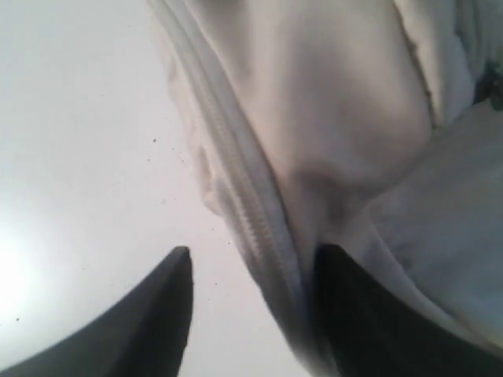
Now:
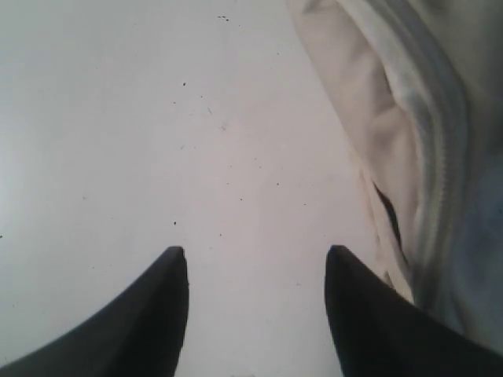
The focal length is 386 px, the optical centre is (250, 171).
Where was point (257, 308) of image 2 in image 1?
[266, 355]
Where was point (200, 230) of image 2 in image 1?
[195, 279]
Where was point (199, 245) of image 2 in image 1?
[197, 295]
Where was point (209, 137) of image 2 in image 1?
[188, 182]
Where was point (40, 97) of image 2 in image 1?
[31, 175]
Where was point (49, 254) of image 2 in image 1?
[58, 328]
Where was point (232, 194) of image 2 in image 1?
[220, 236]
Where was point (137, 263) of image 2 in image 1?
hidden
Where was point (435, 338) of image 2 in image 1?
on the gripper
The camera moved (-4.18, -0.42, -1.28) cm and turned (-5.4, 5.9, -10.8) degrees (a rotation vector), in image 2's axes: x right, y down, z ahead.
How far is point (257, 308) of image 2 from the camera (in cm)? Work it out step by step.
Same point in image 1: (266, 355)
Lens distortion: small
With the camera's turn undone = (266, 355) rotated by (5.4, -5.9, 10.8) degrees = (196, 309)
Shift in x = 196 - 257 = -61 px
Pixels from centre = 196 - 250 = -54 px
Depth = (focal length · move right - pixels from centre · move ahead) / shift = (386 · (-4.18) - (-54) · (-1.28)) / (-61) = (-1613.48 - 69.12) / (-61) = -1682.6 / (-61) = 27.6 cm
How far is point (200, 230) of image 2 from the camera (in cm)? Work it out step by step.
Same point in image 1: (195, 279)
Lens distortion: small
With the camera's turn undone = (195, 279) rotated by (5.4, -5.9, 10.8) degrees = (139, 227)
Shift in x = 139 - 200 = -61 px
Pixels from centre = 139 - 250 = -111 px
Depth = (focal length · move right - pixels from centre · move ahead) / shift = (386 · (-4.18) - (-111) · (-1.28)) / (-61) = (-1613.48 - 142.08) / (-61) = -1755.56 / (-61) = 28.8 cm
